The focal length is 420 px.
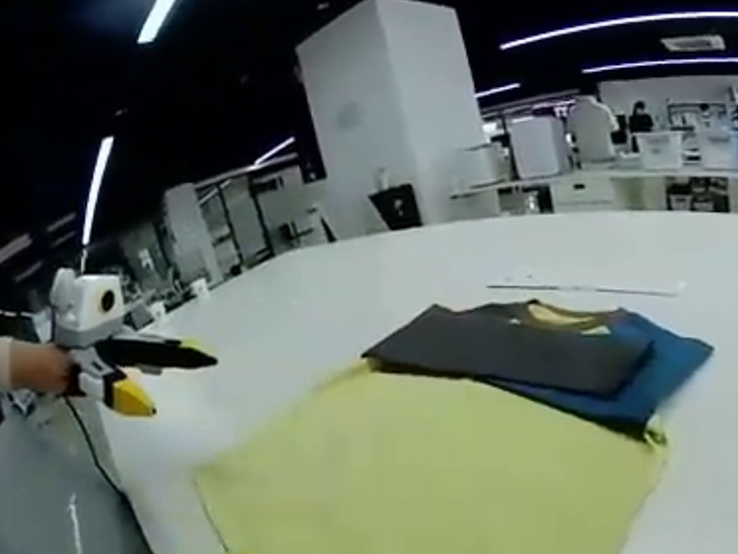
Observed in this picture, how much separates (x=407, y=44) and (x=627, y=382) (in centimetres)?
337.9

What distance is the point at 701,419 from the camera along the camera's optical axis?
0.698 feet

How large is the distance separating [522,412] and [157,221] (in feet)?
21.791

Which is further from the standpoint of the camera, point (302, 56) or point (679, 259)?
point (302, 56)

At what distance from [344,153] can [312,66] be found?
0.942 metres

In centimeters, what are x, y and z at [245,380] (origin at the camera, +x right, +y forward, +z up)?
(-18.5, 58.0, -14.0)

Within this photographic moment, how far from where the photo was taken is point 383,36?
2871mm

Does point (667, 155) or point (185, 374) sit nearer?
point (185, 374)

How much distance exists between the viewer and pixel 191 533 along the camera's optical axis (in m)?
0.284

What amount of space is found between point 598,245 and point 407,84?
2724mm

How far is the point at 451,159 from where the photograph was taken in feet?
10.755

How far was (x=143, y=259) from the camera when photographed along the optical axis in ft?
18.765

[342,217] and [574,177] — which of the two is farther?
[342,217]

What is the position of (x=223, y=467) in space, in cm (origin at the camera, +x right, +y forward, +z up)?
(-15.3, 36.7, -17.6)

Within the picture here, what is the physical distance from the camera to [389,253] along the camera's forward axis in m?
1.188

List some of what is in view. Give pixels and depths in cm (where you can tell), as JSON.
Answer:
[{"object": "thin strip", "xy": [582, 286], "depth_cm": 52.7}, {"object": "chair", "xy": [16, 551]}, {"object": "garment", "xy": [538, 352], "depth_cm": 37.7}, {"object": "template", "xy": [433, 521], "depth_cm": 22.3}]

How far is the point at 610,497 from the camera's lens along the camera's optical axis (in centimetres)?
18.6

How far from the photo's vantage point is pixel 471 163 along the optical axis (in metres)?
2.829
